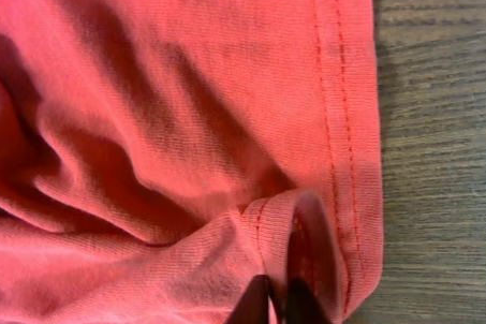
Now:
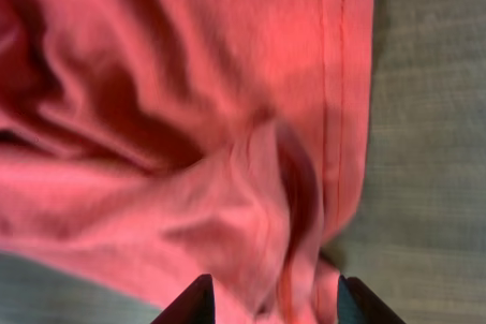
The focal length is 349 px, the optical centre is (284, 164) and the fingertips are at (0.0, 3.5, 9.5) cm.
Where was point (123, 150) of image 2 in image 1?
[119, 223]
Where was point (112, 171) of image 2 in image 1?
[107, 244]
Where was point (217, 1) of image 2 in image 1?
[210, 66]
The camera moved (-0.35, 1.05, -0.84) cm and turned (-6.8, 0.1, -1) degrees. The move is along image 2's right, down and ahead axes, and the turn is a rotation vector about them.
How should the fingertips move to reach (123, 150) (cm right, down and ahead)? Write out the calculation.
Same point in image 1: (119, 223)
Lens distortion: small
Corrected for the turn = (119, 223) rotated by (6.8, -0.1, 1) degrees = (120, 178)
Shift in y = 178 − 150 = 28 px
Pixels from centre = 178 − 164 = 14 px
Depth = (focal length × move down − pixels from centre × move ahead) ÷ shift = (349 × 1.05 − 14 × (-0.84)) ÷ 28 = (366.45 − (-11.76)) ÷ 28 = 378.21 ÷ 28 = 13.5 cm
Right of the camera = (x − centre x) × depth ÷ focal length = (123 − 284) × 13.5 ÷ 349 = -6.2 cm
Down from the camera = (y − centre y) × depth ÷ focal length = (150 − 164) × 13.5 ÷ 349 = -0.5 cm
Offset = (right, down, depth) − fingertips = (-6.2, -0.5, 13.5) − (0.0, 3.5, 9.5) = (-6.2, -4.0, 4.0) cm
Would the fingertips close on that exact spot? no
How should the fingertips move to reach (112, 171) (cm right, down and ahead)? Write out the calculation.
Same point in image 1: (107, 244)
Lens distortion: small
Corrected for the turn = (107, 244) rotated by (6.8, -0.1, 1) degrees = (109, 198)
Shift in y = 198 − 171 = 27 px
Pixels from centre = 198 − 164 = 34 px
Depth = (focal length × move down − pixels from centre × move ahead) ÷ shift = (349 × 1.05 − 34 × (-0.84)) ÷ 27 = (366.45 − (-28.56)) ÷ 27 = 395.01 ÷ 27 = 14.6 cm
Right of the camera = (x − centre x) × depth ÷ focal length = (112 − 284) × 14.6 ÷ 349 = -7.2 cm
Down from the camera = (y − centre y) × depth ÷ focal length = (171 − 164) × 14.6 ÷ 349 = 0.3 cm
Offset = (right, down, depth) − fingertips = (-7.2, 0.3, 14.6) − (0.0, 3.5, 9.5) = (-7.2, -3.2, 5.1) cm
Would the fingertips close on that exact spot? no
